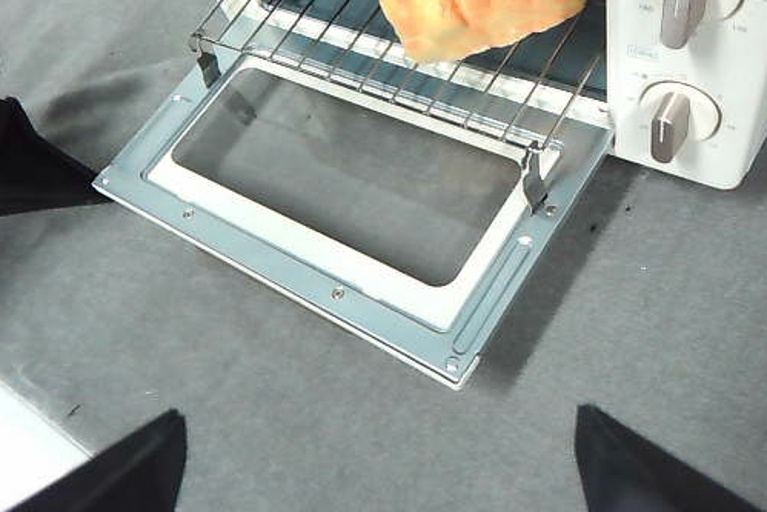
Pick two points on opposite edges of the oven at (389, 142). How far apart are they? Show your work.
Real size ~ 37.9 cm
Opposite edges: (129, 142), (761, 142)
Size in the image = 761 - 129 = 632 px
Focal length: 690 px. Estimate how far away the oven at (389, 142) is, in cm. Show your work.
Distance from the camera = focal length * real size / size in the image = 690 * 37.9 / 632 = 41.4 cm
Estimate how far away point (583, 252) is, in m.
0.390
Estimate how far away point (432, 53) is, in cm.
36.5
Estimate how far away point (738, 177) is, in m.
0.344
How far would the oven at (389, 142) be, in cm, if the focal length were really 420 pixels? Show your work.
Distance from the camera = focal length * real size / size in the image = 420 * 37.9 / 632 = 25.2 cm
